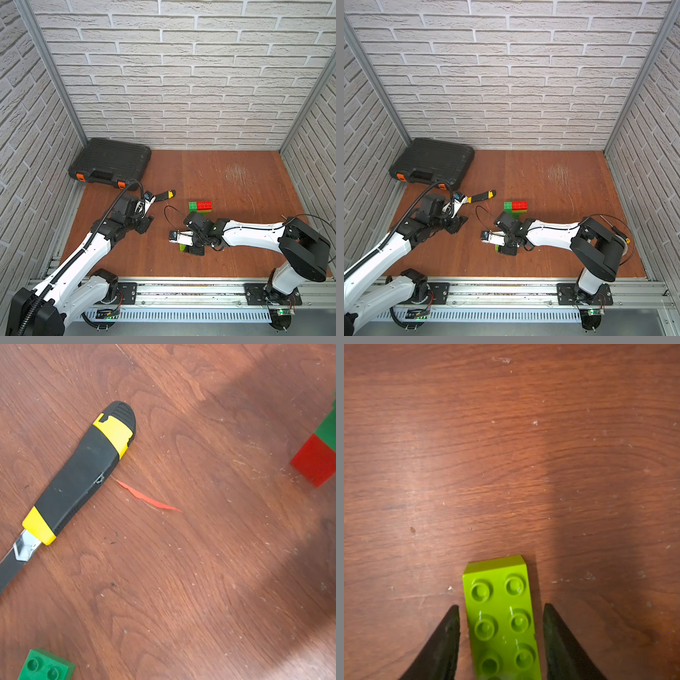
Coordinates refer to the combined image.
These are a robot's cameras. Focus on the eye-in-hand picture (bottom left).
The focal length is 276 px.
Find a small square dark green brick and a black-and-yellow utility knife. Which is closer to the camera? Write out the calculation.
Small square dark green brick: pixel (42, 679), depth ≈ 19.3 cm
Black-and-yellow utility knife: pixel (78, 481), depth ≈ 23.8 cm
Comparison: 19.3 < 23.8
Closer to the camera: small square dark green brick
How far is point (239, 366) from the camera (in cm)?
28.0
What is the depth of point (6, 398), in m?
0.29
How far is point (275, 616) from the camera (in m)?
0.21
